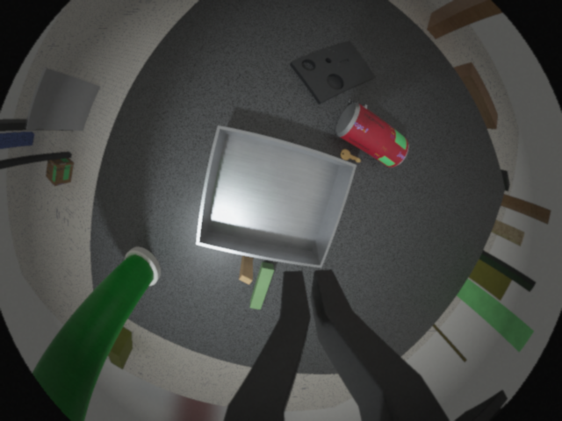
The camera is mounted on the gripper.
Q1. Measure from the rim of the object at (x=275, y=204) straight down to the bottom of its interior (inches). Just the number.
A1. 2.1

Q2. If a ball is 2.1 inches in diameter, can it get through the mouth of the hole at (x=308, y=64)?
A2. No.

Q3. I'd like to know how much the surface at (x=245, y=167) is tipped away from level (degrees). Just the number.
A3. 0

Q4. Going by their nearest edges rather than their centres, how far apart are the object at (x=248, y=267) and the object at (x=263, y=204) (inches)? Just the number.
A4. 1.0

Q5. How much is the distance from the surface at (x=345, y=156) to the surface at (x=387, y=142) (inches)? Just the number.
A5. 3.2

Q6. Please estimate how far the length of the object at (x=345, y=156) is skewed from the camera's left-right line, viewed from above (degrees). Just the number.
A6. 17

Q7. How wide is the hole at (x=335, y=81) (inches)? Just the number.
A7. 1.3

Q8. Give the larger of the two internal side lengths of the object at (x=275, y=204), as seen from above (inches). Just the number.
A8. 7.9

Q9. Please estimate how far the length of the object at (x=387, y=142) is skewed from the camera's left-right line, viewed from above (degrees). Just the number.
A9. 23

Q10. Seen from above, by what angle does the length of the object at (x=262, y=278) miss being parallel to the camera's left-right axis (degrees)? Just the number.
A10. 73

